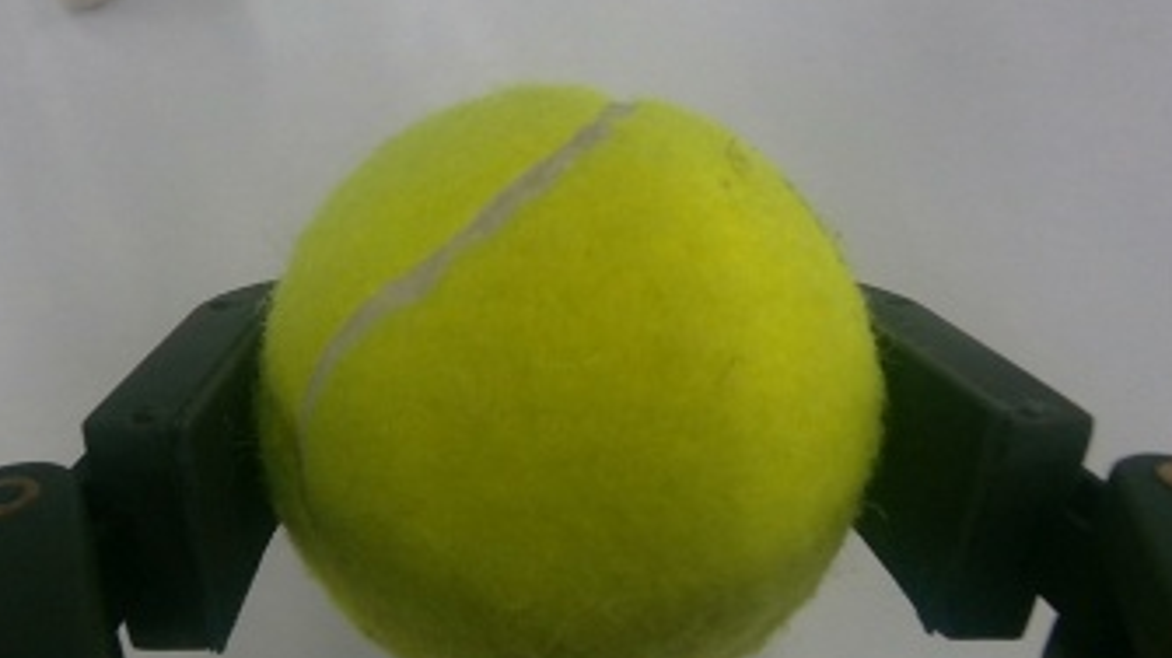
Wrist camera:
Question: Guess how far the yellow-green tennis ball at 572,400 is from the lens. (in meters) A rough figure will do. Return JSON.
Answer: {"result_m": 0.07}

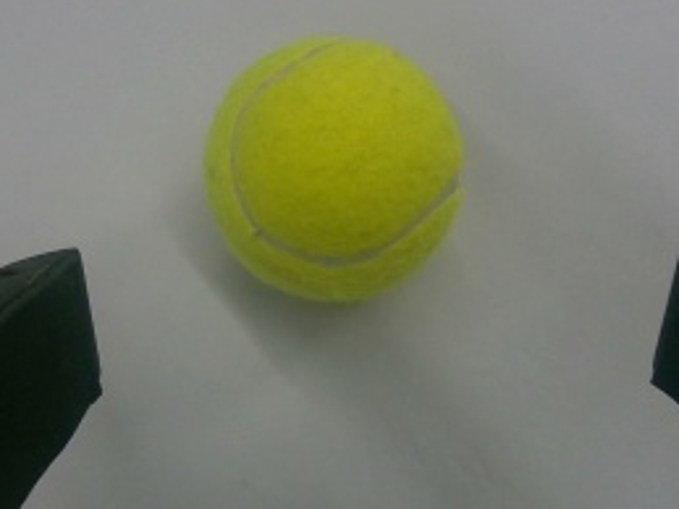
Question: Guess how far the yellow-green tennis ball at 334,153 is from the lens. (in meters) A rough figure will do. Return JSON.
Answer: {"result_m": 0.12}

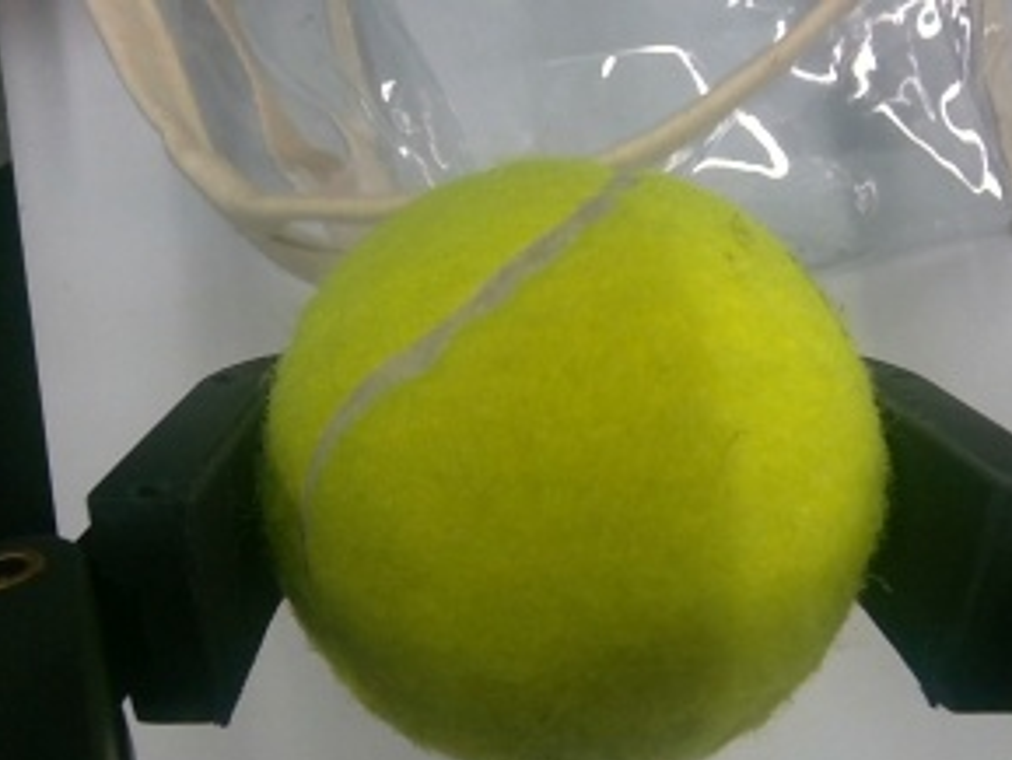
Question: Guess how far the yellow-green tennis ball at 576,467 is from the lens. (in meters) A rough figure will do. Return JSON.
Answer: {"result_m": 0.07}

